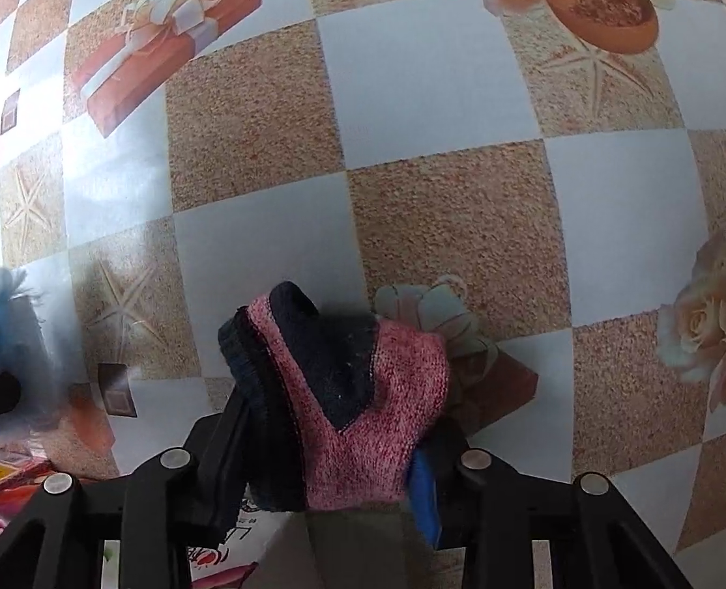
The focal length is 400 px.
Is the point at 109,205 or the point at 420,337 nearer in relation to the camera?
the point at 420,337

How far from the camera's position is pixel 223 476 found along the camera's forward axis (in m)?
0.073

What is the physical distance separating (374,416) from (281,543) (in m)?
0.065

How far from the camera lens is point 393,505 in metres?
0.134

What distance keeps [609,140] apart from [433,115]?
2.44 inches

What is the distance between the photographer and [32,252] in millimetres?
149

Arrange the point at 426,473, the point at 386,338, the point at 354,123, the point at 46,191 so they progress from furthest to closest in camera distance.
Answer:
the point at 46,191
the point at 354,123
the point at 386,338
the point at 426,473

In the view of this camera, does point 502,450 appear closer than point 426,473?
No

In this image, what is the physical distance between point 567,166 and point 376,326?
0.264ft

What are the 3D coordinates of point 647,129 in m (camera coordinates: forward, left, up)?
(0.107, -0.102, 0.056)

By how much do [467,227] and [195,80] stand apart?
0.114m

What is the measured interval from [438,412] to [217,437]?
0.052 m

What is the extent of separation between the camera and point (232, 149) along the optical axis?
129 millimetres

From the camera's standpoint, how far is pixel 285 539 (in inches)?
4.56

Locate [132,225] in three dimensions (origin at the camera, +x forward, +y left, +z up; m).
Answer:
(0.137, 0.090, 0.027)

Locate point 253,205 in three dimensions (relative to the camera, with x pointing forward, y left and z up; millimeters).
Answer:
(129, 37, 30)

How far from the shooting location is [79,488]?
0.062 metres

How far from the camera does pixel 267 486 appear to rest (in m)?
0.092

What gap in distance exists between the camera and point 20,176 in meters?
0.147

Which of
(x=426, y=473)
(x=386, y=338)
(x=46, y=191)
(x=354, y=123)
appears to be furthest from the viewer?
(x=46, y=191)

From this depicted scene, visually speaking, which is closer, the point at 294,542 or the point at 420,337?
the point at 420,337

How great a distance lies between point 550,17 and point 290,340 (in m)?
0.141

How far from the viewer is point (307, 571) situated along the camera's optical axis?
12.8 cm
